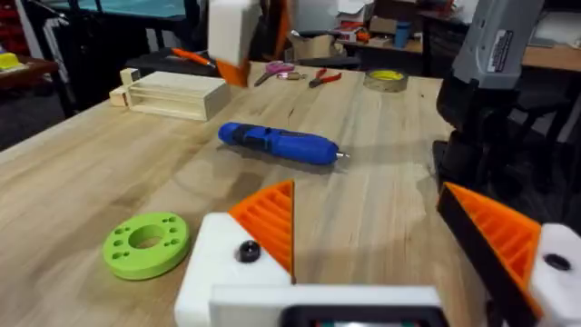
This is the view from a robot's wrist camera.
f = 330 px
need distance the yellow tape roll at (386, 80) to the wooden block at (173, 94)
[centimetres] Approximately 48.7 centimetres.
